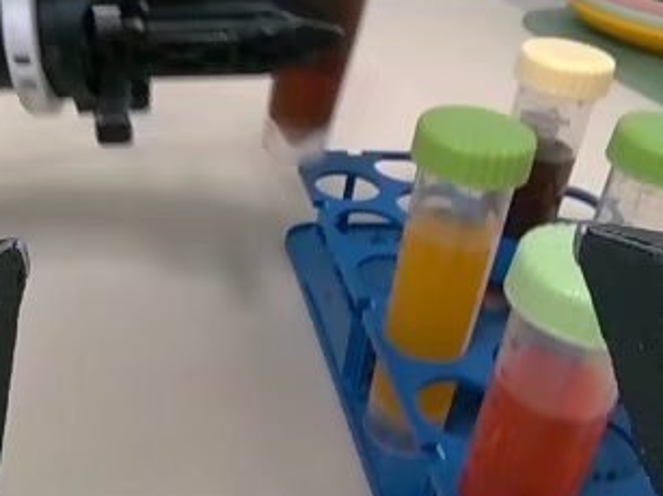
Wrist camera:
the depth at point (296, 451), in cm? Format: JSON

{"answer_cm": 28.7}

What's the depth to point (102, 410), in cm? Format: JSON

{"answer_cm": 28.6}

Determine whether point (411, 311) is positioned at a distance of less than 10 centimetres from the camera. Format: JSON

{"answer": false}

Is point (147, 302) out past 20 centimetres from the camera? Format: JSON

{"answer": true}

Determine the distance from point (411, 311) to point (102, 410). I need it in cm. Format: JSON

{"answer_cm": 11.1}

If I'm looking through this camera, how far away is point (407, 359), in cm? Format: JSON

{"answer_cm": 26.8}

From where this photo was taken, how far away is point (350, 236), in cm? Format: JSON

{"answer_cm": 32.9}

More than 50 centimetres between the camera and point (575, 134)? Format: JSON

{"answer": false}

